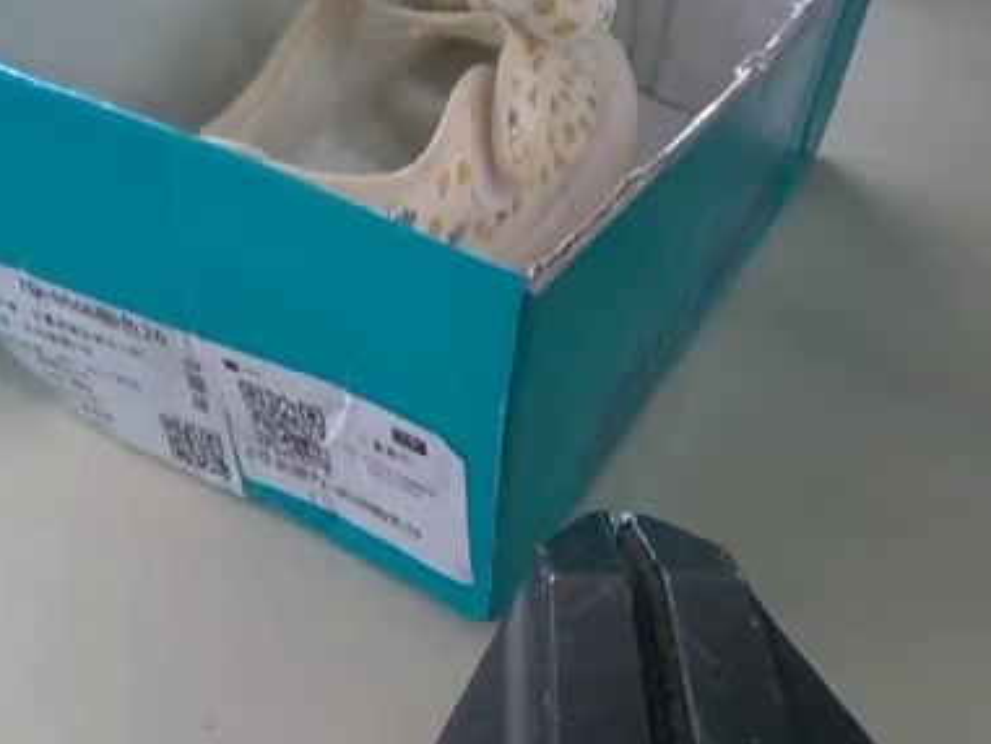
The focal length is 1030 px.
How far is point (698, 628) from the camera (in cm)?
7.0
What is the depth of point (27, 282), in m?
0.19
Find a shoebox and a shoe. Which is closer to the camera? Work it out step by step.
Shoebox: pixel (409, 394), depth ≈ 16.2 cm
Shoe: pixel (461, 131), depth ≈ 21.7 cm
Comparison: 16.2 < 21.7
Closer to the camera: shoebox
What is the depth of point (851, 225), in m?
0.30
